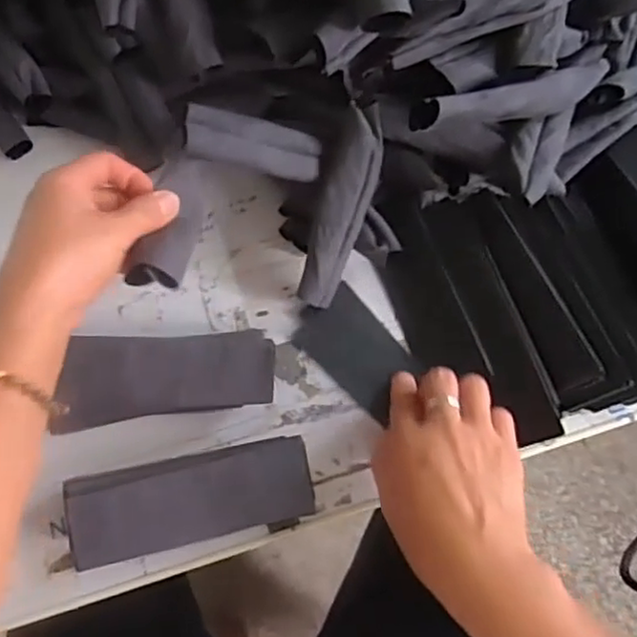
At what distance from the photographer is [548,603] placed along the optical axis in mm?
386

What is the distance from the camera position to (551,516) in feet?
4.082

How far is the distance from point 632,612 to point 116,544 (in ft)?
3.561

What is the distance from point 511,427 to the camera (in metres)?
0.448

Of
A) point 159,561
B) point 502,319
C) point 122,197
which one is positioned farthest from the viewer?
point 502,319

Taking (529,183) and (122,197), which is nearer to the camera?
(122,197)

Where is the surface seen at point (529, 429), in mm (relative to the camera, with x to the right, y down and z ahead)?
(134, 71, 474)

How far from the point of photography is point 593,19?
21.70 inches

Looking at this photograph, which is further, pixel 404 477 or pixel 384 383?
pixel 384 383

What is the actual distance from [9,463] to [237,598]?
93.2 cm

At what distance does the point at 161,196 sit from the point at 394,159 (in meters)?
0.179

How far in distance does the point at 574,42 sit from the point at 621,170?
11.0cm

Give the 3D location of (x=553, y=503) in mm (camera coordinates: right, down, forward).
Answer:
(390, 311, 1248)

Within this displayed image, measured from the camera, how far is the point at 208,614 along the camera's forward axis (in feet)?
3.797

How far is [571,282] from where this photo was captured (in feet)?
1.678

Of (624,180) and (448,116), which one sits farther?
(624,180)

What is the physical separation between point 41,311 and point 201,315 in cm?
18.1

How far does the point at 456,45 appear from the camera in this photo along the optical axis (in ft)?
1.577

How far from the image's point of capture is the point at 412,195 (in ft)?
1.692

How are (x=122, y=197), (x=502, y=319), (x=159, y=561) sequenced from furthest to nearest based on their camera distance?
1. (x=502, y=319)
2. (x=159, y=561)
3. (x=122, y=197)

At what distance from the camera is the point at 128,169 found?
404 millimetres

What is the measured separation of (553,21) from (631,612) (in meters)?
1.068

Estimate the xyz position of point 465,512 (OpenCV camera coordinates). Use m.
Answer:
(0.079, 0.106, 0.400)
